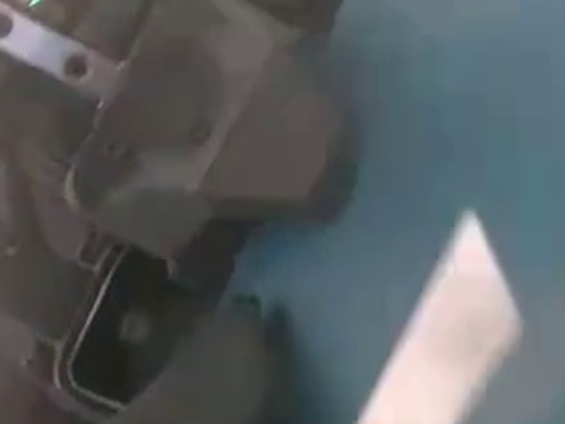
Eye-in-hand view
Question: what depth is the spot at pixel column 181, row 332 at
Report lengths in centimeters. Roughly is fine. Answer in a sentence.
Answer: The z-distance from the camera to the spot at pixel column 181, row 332 is 17 cm.

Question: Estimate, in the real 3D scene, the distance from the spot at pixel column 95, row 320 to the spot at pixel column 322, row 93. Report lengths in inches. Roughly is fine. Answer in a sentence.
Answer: The vector from the spot at pixel column 95, row 320 to the spot at pixel column 322, row 93 has a length of 4 in.

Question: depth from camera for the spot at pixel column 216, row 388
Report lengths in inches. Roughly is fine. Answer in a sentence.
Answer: From where the picture was taken, the spot at pixel column 216, row 388 is about 3 in away.

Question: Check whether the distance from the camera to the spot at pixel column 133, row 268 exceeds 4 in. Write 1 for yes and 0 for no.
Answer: 1

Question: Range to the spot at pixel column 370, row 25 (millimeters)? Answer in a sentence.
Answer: From the lens, the spot at pixel column 370, row 25 is about 105 mm away.

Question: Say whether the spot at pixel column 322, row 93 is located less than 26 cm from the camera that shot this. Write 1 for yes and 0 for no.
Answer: 1

